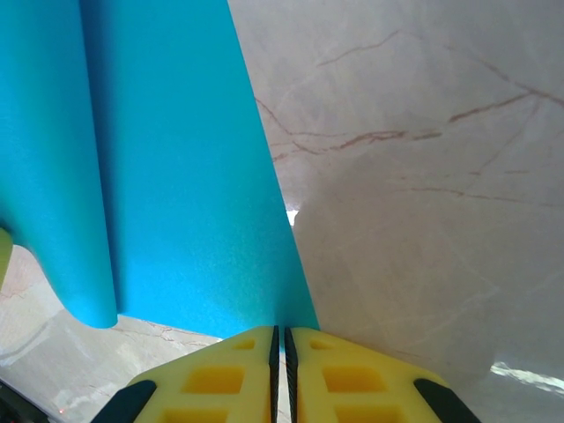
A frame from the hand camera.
Input: What distance is point (53, 194) from the camera at (centimetres)?
Output: 8.7 centimetres
Input: Judging from the image, how far is point (333, 366) from point (51, 148) (centimetres)?
Output: 7.9 centimetres
Input: How far back from the lens is point (333, 366) (centimetres)?
Output: 7.0 centimetres
Input: Give an estimate of the distance between point (84, 352) and point (53, 194). Measure in centimetres.
Output: 13.7 centimetres
Input: How far away from the viewer does point (236, 222) sit (centimetres)?
Output: 8.2 centimetres
Input: Is distance camera to point (226, 353) smaller than 20 centimetres?
Output: Yes
Input: Please estimate how far point (118, 79) lies from point (226, 353). Measure in centimetres.
Output: 6.6 centimetres
